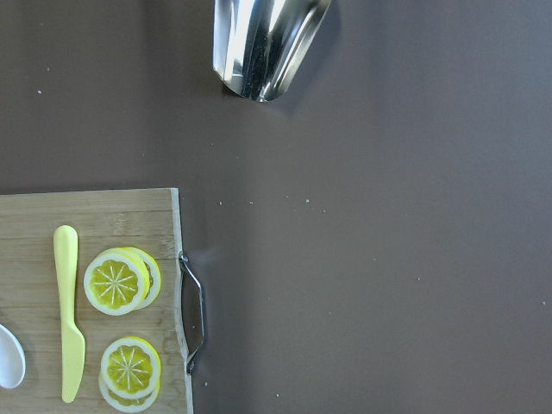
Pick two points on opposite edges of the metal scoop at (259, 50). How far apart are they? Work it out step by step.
Physical size: about 8.1 cm
Edges: (212, 50), (307, 50)
Size in the image = 307 - 212 = 95 px
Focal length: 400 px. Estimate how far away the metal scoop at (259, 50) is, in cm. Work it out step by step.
Distance = focal length * physical size / size in the image = 400 * 8.1 / 95 = 34.1 cm
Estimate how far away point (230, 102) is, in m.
0.37
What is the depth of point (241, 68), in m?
0.35
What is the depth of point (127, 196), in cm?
36.8
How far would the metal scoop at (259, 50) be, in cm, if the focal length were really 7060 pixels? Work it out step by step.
Distance = focal length * physical size / size in the image = 7060 * 8.1 / 95 = 602.0 cm
